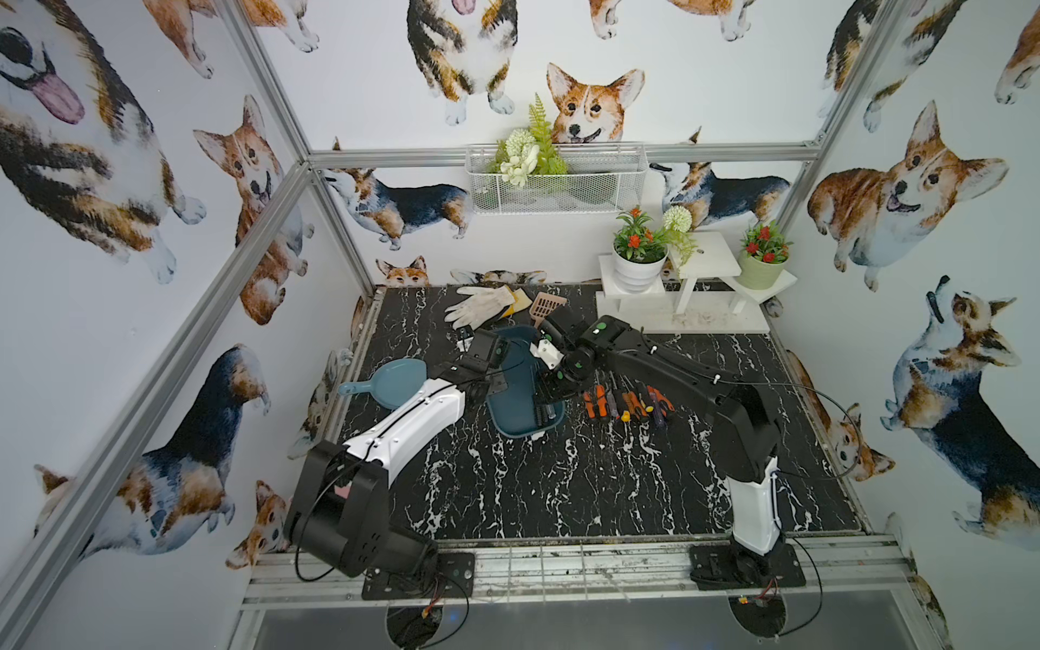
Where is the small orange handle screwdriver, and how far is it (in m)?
(635, 400), 0.967 m
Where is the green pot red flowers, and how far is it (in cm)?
(762, 259), 93.8 cm
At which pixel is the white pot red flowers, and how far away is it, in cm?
(639, 252), 88.9 cm
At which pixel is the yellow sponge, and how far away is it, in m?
(521, 299), 1.191 m
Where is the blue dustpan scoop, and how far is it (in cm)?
(387, 383), 102.9 cm
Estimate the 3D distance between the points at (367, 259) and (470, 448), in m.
0.649
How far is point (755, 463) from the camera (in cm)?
51.7
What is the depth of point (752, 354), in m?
1.081
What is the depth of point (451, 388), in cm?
59.7
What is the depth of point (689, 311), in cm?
115.5
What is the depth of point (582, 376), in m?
0.731
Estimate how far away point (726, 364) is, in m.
1.058
